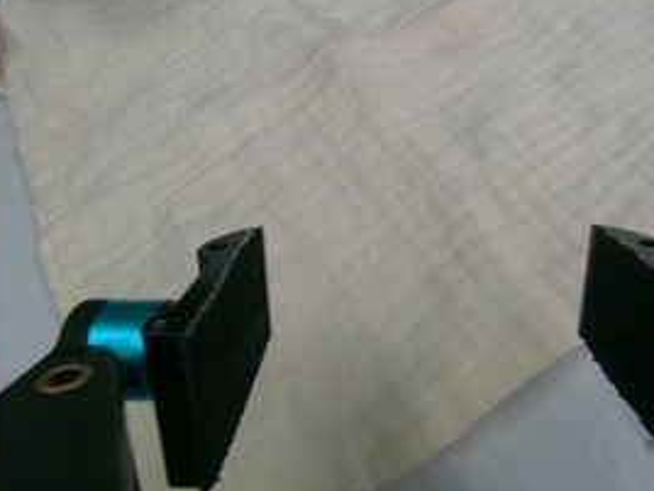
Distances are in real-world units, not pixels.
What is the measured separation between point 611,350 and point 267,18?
221mm

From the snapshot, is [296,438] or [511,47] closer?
[296,438]

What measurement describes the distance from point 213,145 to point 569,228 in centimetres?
13.3

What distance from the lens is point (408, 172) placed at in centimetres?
17.7

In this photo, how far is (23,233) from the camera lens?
0.21m

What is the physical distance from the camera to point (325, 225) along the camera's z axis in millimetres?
173

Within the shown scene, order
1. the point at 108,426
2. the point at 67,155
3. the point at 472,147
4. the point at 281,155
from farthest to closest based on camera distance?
the point at 67,155, the point at 281,155, the point at 472,147, the point at 108,426

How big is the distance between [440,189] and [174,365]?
12.0cm

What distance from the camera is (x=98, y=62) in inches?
10.48

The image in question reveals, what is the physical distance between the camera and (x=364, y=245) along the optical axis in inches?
6.47

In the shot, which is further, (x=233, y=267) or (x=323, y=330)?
(x=323, y=330)

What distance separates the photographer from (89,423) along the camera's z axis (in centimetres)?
6.0

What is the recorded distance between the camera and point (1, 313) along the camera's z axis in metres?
0.19

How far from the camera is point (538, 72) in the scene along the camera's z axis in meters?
0.19

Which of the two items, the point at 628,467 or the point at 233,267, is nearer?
the point at 233,267

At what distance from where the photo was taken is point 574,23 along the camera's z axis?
0.20 m

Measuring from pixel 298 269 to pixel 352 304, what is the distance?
22 mm

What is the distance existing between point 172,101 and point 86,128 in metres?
0.04

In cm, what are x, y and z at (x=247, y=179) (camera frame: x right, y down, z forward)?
(-2.8, -2.4, 19.4)

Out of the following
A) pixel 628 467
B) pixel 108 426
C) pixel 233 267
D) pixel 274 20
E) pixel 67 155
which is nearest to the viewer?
pixel 108 426

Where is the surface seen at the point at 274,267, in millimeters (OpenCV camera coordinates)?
(-16, 7, 169)

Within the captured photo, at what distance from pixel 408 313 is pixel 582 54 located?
123mm

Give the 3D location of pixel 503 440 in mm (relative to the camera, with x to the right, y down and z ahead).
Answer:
(42, 46, 122)
